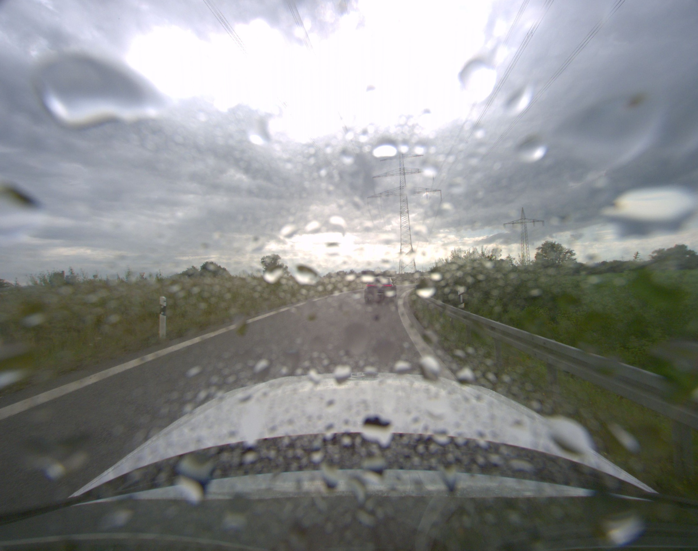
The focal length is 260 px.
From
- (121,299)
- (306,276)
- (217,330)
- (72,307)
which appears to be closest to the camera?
(217,330)

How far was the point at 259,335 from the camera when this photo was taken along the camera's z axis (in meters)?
6.65

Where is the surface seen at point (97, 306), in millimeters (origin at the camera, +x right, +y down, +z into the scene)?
(-9784, 1229, 9976)

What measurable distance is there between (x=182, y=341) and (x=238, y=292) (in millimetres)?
12086

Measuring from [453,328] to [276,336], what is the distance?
467 cm

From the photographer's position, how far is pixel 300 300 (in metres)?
17.0

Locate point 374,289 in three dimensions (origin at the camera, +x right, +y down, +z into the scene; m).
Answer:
(1.16, 0.84, 14.49)

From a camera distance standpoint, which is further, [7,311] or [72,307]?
[72,307]

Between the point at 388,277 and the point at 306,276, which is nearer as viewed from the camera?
the point at 388,277

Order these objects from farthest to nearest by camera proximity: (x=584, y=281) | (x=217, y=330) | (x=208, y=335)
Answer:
(x=584, y=281), (x=217, y=330), (x=208, y=335)

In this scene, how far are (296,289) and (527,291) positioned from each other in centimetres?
1946

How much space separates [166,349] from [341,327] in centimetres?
421

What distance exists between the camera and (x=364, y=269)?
14584mm

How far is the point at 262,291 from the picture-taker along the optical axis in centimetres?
2103

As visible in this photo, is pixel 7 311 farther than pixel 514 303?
No

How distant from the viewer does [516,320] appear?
10.1 m

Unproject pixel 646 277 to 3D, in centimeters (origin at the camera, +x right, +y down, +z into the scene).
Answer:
(808, 10, 721)

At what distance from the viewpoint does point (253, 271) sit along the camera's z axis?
2781 cm

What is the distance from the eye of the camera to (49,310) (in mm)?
8201

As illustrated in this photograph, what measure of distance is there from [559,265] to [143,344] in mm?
16147

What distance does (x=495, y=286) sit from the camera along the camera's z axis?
14.5m

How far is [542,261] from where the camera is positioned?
39.8 ft

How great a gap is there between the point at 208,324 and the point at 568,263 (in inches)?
602
